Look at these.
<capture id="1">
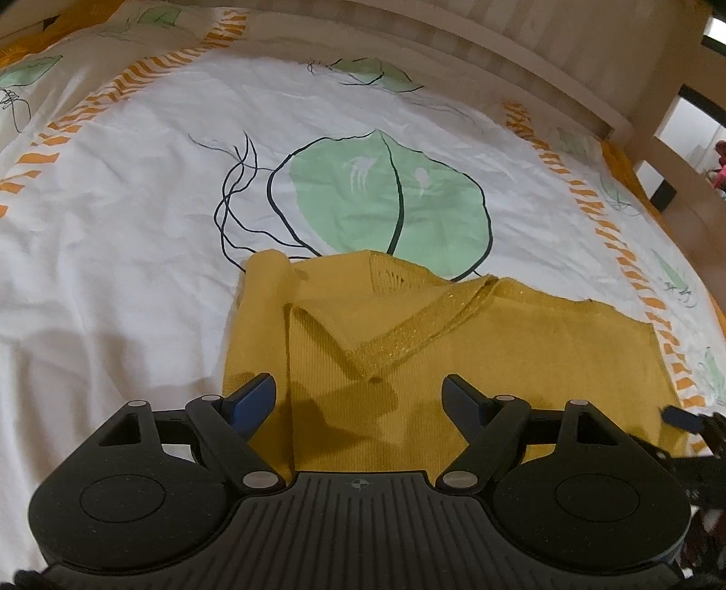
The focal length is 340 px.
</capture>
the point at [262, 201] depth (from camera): 28 centimeters
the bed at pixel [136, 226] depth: 21 centimeters
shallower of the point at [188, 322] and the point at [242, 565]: the point at [242, 565]
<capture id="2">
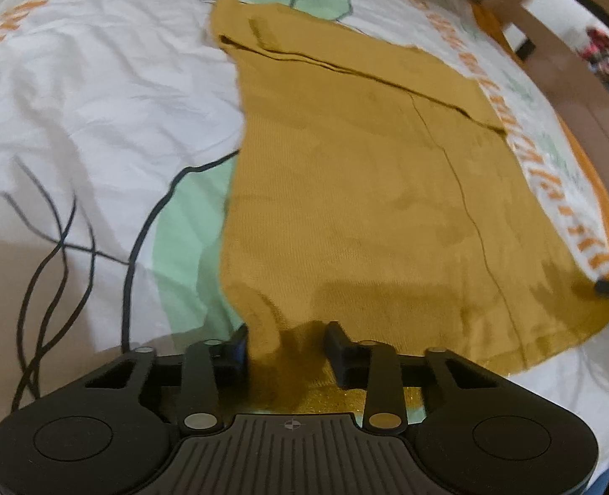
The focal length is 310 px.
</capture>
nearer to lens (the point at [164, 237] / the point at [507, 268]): the point at [164, 237]
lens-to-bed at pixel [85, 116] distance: 17 centimeters
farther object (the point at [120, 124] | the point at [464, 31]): the point at [464, 31]
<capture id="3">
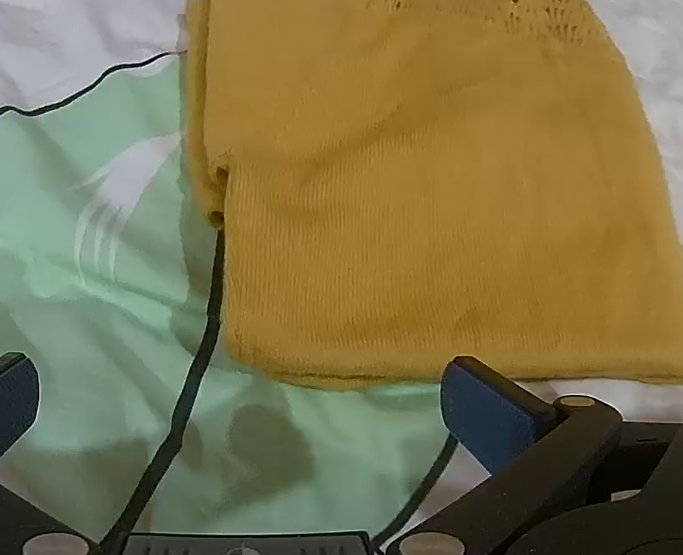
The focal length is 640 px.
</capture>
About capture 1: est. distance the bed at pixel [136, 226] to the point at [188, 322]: 10 centimeters
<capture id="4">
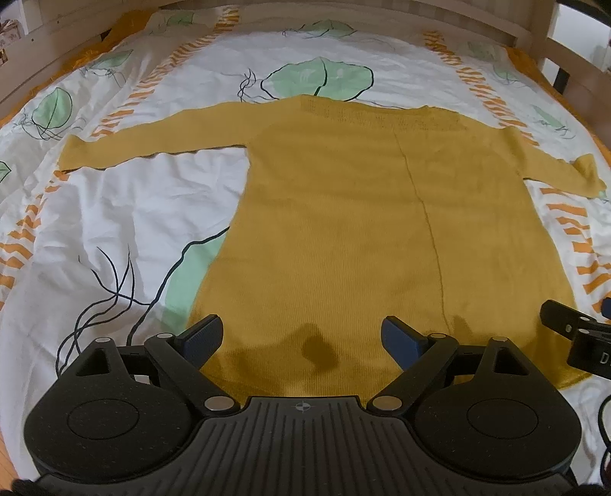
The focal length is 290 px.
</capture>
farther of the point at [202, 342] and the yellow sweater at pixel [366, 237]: the yellow sweater at pixel [366, 237]
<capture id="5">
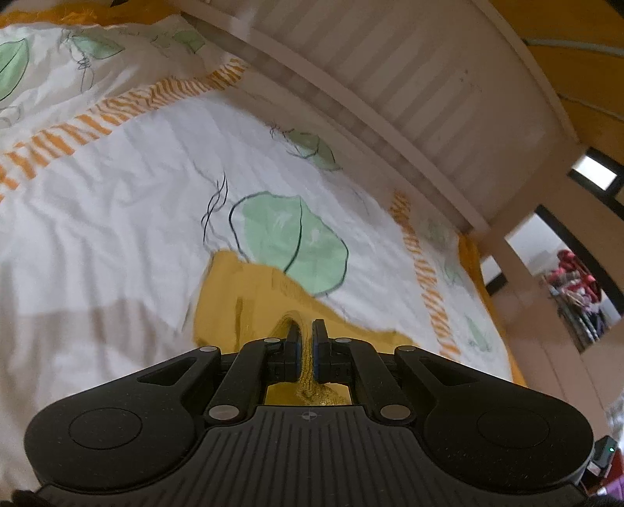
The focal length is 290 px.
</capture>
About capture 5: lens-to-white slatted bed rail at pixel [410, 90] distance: 103 centimeters
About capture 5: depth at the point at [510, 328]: 101 centimeters
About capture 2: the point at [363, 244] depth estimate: 20 centimeters
